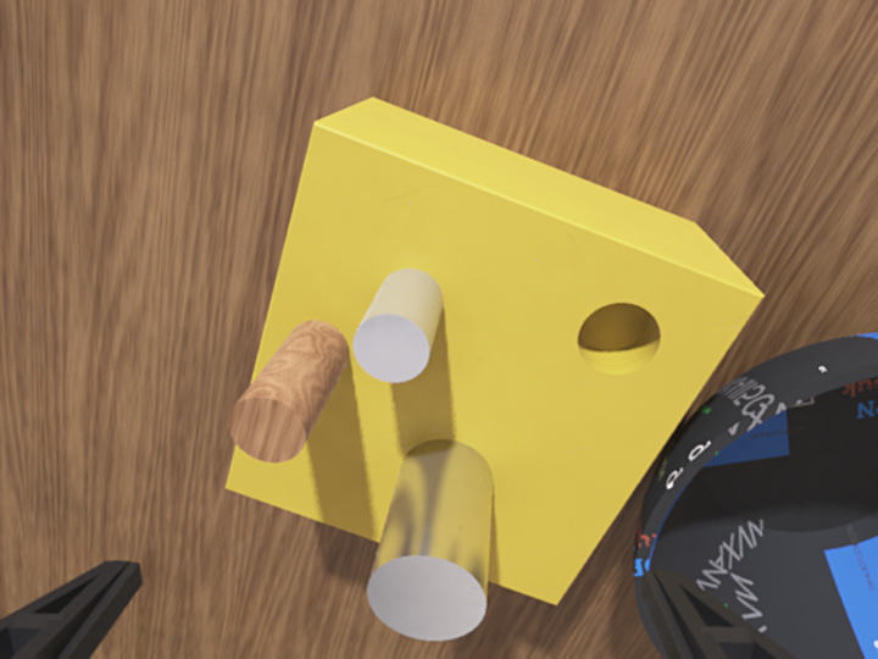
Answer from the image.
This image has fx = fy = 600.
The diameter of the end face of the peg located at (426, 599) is 29mm.
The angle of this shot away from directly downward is 27 deg.
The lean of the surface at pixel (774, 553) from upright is 40 deg.
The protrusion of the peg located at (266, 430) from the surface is 40mm.
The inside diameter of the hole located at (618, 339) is 21mm.
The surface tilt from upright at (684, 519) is 37 deg.
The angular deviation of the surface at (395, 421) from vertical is 90 deg.
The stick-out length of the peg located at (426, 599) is 45mm.
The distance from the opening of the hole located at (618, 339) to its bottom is 14mm.
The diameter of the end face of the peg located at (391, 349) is 17mm.
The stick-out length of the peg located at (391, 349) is 29mm.
